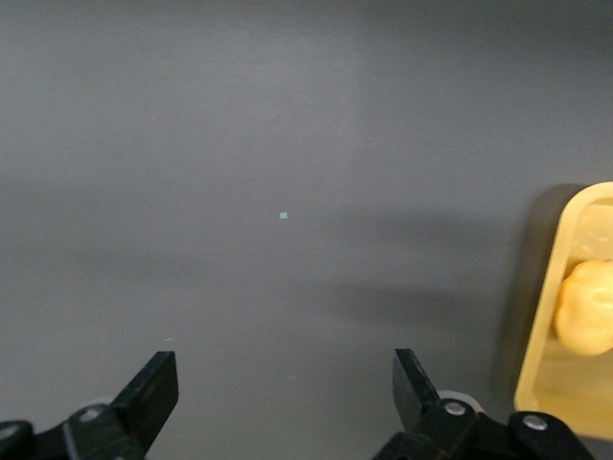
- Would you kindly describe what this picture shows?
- A black two-fingered gripper is held over a plain grey surface, with a yellow container holding a rounded yellow object partly in view at the right edge.
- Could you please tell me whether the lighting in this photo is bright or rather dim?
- Rather dim, with soft shadows
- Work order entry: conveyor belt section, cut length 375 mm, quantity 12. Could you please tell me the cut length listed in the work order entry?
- The listed cut length is 375 mm.
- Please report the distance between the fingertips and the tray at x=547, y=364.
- 36.0 cm
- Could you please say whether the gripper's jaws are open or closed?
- Wide open
